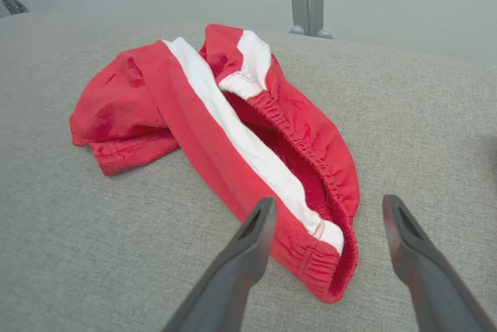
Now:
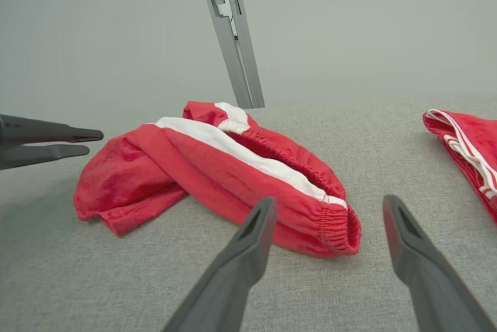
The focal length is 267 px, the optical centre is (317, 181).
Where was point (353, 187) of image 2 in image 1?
[373, 193]
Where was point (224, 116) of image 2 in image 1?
[236, 65]
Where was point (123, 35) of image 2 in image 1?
out of view
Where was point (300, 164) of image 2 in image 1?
[311, 158]
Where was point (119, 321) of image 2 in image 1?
[88, 275]
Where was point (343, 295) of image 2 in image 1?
[311, 331]
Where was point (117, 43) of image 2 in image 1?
out of view
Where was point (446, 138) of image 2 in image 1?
out of view
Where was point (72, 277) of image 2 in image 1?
[57, 209]
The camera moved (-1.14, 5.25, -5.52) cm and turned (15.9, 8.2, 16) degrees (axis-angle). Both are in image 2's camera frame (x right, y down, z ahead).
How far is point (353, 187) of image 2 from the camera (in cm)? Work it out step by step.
Same point in image 1: (373, 193)
Lens distortion: small
Without the rotation = (373, 193) rotated by (-15.9, -8.2, -16) degrees = (348, 257)
Disparity in y = 257 - 187 = 70 px
Pixels from centre = 257 - 181 = 76 px
Depth = (focal length · move down - pixels from centre · move ahead) / disparity = (267 · 5.25 - 76 · (-5.52)) / 70 = (1401.75 - (-419.52)) / 70 = 1821.27 / 70 = 26.0 cm
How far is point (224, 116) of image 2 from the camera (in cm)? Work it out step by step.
Same point in image 1: (236, 65)
Lens distortion: small
Without the rotation = (236, 65) rotated by (-15.9, -8.2, -16) degrees = (180, 172)
Disparity in y = 172 - 116 = 56 px
Pixels from centre = 172 - 181 = -9 px
Depth = (focal length · move down - pixels from centre · move ahead) / disparity = (267 · 5.25 - (-9) · (-5.52)) / 56 = (1401.75 - 49.68) / 56 = 1352.07 / 56 = 24.1 cm
